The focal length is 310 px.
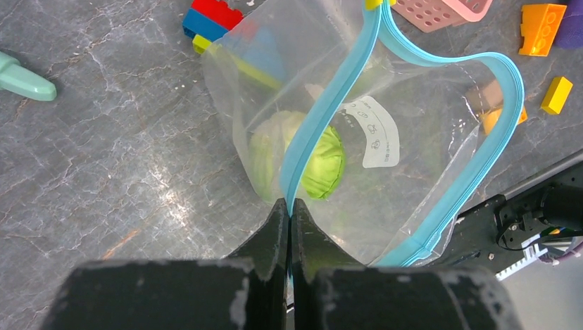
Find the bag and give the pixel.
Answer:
(273, 88)

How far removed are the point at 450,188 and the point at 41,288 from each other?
0.394 meters

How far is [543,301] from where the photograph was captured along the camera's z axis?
1.624 ft

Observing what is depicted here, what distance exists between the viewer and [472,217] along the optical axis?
1.443 ft

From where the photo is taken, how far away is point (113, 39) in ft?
1.001

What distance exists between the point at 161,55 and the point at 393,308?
0.346 meters

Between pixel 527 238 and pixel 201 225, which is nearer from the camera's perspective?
pixel 201 225

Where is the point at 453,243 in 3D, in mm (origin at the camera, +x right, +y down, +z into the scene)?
(235, 113, 436)

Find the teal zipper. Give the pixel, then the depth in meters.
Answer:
[328,103], 0.117 meters

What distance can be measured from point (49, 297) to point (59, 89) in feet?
0.704

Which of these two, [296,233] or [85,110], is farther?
[85,110]

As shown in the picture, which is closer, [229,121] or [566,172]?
[229,121]

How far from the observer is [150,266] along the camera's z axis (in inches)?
1.39

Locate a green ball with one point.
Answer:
(317, 157)

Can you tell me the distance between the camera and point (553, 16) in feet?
1.312

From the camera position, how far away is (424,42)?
0.392 meters

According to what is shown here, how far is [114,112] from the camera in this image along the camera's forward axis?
31.2 cm

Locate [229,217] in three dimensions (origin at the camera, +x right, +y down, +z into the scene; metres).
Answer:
(-0.071, 0.060, 0.353)

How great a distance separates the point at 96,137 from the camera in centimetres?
31.1

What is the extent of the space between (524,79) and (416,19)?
212 mm
